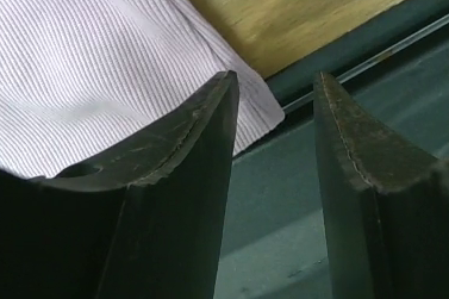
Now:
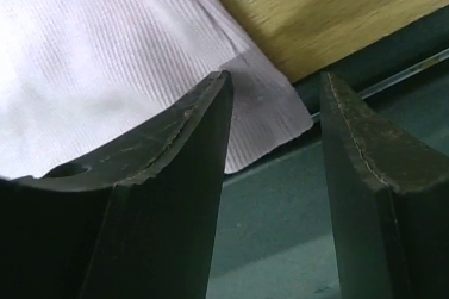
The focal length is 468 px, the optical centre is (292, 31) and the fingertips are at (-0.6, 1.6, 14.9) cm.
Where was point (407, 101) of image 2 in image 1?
[368, 90]
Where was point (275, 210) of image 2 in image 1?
[248, 202]
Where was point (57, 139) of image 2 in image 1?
[29, 150]
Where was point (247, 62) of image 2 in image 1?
[223, 62]
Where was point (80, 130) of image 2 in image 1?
[53, 138]
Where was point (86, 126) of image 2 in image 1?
[59, 134]
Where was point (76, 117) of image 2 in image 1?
[49, 125]
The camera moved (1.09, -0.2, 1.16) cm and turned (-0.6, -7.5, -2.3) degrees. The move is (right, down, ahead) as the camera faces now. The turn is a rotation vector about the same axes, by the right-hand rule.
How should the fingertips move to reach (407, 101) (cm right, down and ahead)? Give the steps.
In image 1: (368, 90)
Lens distortion: small
Corrected for the turn = (368, 90) rotated by (0.6, 7.5, 2.3) degrees = (430, 91)
Parallax in x = 430 - 407 = 23 px
Pixels from centre = 430 - 292 = 138 px
Depth = (focal length · move right - pixels from centre · move ahead) / parallax = (468 · 1.09 - 138 · 1.16) / 23 = (510.12 - 160.08) / 23 = 350.04 / 23 = 15.2 cm
Right of the camera = (x - centre x) · depth / focal length = (407 - 292) · 15.2 / 468 = 3.7 cm
Down from the camera = (y - centre y) · depth / focal length = (101 - 31) · 15.2 / 468 = 2.3 cm
From the fingertips = (right, down, depth) - fingertips = (3.7, 2.3, 15.2) - (-0.6, 1.6, 14.9) = (4.3, 0.7, 0.3) cm
Between the fingers? maybe
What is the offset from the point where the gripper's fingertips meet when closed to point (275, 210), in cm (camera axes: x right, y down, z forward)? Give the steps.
In image 1: (248, 202)
Lens distortion: small
Corrected for the turn = (248, 202) rotated by (0.6, 7.5, 2.3) degrees = (303, 195)
Parallax in x = 303 - 275 = 28 px
Pixels from centre = 303 - 292 = 11 px
Depth = (focal length · move right - pixels from centre · move ahead) / parallax = (468 · 1.09 - 11 · 1.16) / 28 = (510.12 - 12.76) / 28 = 497.36 / 28 = 17.8 cm
Right of the camera = (x - centre x) · depth / focal length = (275 - 292) · 17.8 / 468 = -0.6 cm
Down from the camera = (y - centre y) · depth / focal length = (210 - 31) · 17.8 / 468 = 6.8 cm
From the fingertips = (right, down, depth) - fingertips = (-0.6, 6.8, 17.8) - (-0.6, 1.6, 14.9) = (0.0, 5.2, 2.9) cm
Between the fingers? no
